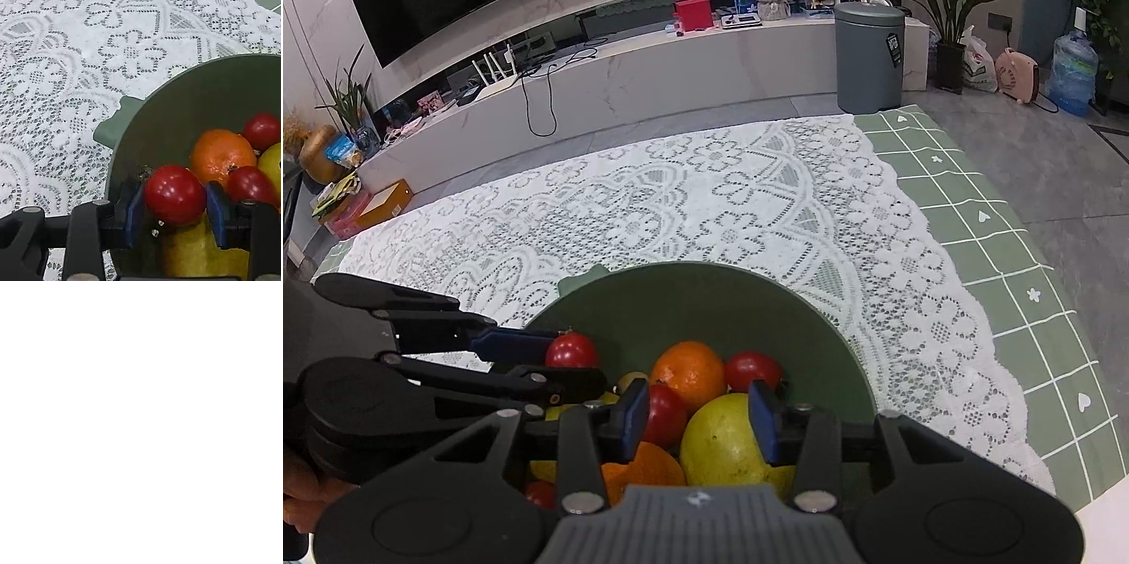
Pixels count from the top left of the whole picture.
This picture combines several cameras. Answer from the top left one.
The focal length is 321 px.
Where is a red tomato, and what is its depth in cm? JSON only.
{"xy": [175, 199], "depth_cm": 14.3}
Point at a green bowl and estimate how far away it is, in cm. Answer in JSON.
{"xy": [220, 80], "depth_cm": 20.6}
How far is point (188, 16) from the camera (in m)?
0.352
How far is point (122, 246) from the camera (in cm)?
10.3
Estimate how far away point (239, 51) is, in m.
0.322
